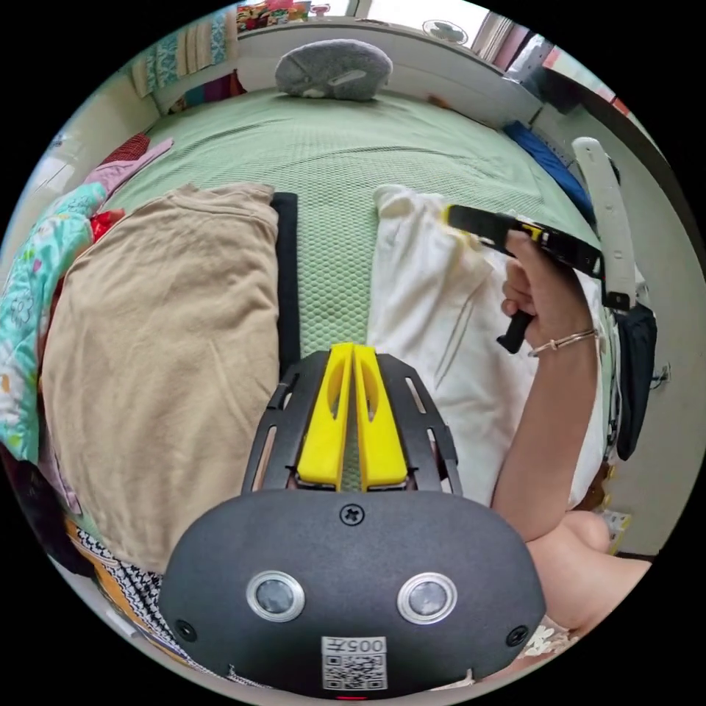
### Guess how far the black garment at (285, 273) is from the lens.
7.7 inches

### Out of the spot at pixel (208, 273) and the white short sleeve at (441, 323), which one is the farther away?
the white short sleeve at (441, 323)

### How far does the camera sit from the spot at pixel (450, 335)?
9.7 inches

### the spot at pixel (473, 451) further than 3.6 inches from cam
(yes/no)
yes

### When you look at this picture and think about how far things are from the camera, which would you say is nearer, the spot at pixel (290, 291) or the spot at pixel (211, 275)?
the spot at pixel (211, 275)

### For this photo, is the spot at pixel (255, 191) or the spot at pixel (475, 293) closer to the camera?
the spot at pixel (255, 191)

